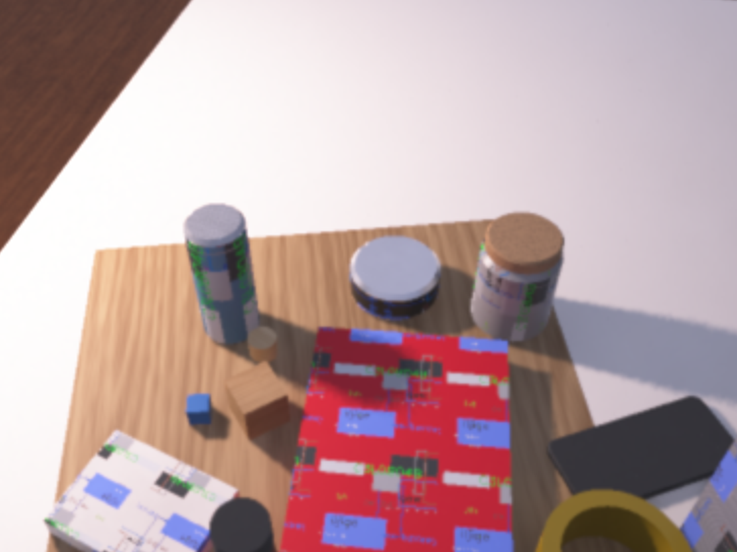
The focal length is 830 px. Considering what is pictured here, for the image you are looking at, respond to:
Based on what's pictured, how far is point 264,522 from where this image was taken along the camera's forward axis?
0.387 metres

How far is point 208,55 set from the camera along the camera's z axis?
109.5cm

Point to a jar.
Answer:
(516, 277)

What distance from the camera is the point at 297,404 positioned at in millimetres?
711

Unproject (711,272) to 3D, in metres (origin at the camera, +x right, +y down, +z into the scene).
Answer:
(0.330, -0.002, 0.824)

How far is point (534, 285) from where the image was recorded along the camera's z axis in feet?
2.304

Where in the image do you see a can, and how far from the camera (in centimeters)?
(394, 277), 76.9 centimeters

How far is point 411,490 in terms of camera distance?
2.062ft

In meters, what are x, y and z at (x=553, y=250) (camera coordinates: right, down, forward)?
(0.152, -0.020, 0.697)

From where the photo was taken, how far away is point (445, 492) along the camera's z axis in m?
0.628

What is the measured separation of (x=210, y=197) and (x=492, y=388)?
387 millimetres

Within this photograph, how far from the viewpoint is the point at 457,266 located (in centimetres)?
82.8

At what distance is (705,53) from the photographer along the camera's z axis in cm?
109.0
